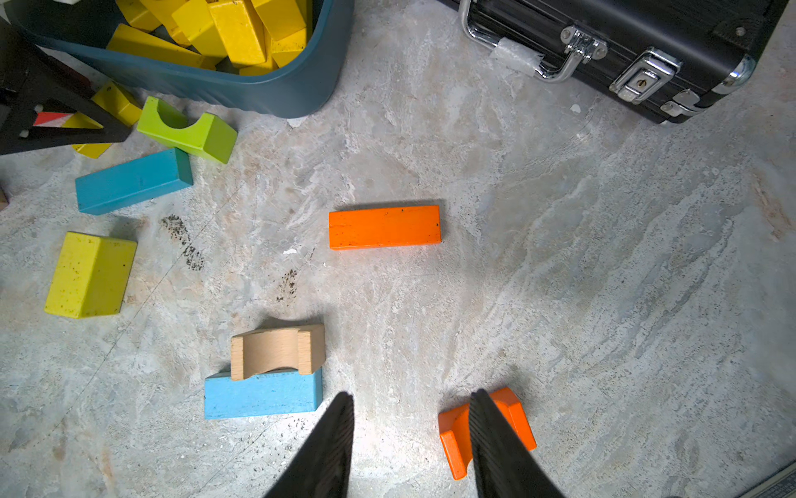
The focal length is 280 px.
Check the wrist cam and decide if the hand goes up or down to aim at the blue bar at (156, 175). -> up
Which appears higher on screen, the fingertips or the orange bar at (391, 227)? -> the orange bar at (391, 227)
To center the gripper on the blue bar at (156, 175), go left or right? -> left
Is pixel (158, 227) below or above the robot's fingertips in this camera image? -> above
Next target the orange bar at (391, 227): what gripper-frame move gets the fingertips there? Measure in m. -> 0.010 meters left, 0.001 meters up, 0.145 meters forward
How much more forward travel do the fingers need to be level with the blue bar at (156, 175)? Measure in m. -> ~0.172 meters
